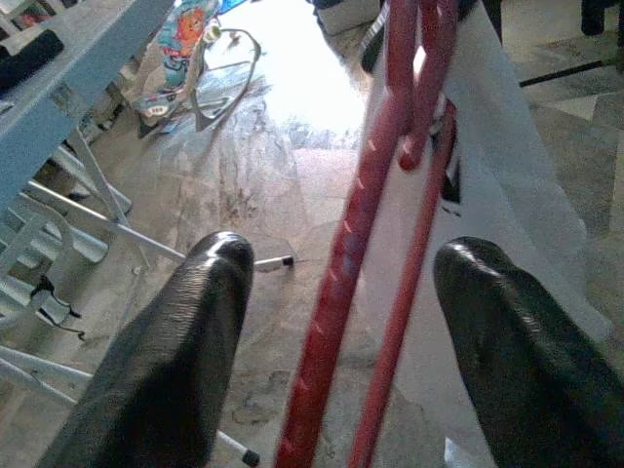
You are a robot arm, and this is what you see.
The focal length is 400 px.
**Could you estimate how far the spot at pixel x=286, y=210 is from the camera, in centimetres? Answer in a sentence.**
Seen from the camera, the spot at pixel x=286, y=210 lies at a depth of 123.6 cm.

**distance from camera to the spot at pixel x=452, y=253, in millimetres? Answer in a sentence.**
From the lens, the spot at pixel x=452, y=253 is about 95 mm away.

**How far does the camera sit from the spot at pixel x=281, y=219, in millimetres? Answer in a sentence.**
The distance from the camera to the spot at pixel x=281, y=219 is 1216 mm.

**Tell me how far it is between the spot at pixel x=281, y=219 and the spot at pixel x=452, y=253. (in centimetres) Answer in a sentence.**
Taking depth into account, the spot at pixel x=281, y=219 and the spot at pixel x=452, y=253 are 113.0 cm apart.

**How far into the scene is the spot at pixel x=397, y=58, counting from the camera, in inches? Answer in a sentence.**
From the lens, the spot at pixel x=397, y=58 is about 4.5 in away.

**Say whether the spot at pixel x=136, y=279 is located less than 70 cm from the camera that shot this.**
No.

